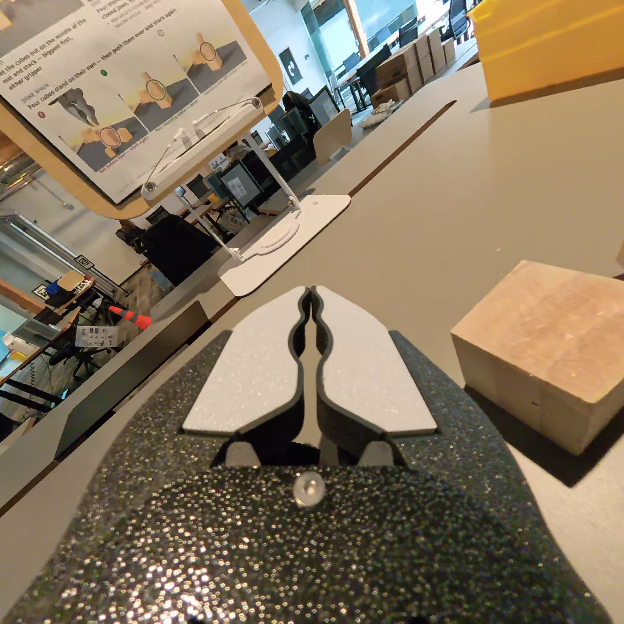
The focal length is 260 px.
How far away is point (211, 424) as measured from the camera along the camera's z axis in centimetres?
6.5

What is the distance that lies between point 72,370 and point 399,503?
6.017 metres

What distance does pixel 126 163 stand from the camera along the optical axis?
340mm

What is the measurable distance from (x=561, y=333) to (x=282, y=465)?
16.3 centimetres

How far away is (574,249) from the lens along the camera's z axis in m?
0.167

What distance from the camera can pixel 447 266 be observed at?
8.31 inches

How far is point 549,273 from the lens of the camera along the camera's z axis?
0.367 ft

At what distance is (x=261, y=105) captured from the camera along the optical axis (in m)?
0.378

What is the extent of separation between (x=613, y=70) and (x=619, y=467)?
1.299ft

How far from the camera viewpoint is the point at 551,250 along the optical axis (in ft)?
0.570

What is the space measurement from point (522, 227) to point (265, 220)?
2.101 meters

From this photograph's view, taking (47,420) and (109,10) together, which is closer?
(109,10)

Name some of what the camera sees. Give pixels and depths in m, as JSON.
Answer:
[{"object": "yellow bin", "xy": [553, 44], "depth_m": 0.280}, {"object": "big wooden cube", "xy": [547, 347], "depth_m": 0.094}]

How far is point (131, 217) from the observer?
0.356 m

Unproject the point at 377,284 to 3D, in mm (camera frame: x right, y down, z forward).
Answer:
(60, -25, 240)

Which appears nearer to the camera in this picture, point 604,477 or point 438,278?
point 604,477

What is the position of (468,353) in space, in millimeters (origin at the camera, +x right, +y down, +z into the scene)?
(71, 19, 118)

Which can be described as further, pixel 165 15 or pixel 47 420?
pixel 47 420
